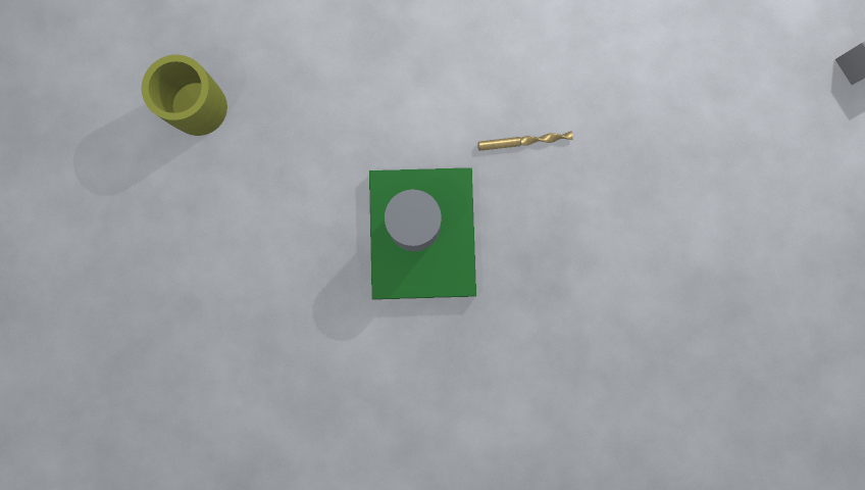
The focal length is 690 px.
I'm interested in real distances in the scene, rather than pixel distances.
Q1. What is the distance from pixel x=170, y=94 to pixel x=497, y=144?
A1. 22.0 cm

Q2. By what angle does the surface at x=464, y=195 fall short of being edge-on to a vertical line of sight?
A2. 90 degrees

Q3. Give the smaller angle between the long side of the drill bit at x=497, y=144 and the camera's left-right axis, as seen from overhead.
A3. 7 degrees

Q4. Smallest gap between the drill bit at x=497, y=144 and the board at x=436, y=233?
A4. 1.4 cm

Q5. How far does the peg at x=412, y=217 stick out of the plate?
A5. 3.9 cm

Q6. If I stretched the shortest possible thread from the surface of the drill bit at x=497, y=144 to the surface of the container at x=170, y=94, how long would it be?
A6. 17.2 cm

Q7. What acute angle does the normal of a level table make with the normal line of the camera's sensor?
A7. 5 degrees

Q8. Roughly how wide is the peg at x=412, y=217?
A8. 3.4 cm

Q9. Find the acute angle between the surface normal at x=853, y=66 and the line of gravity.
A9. 90 degrees

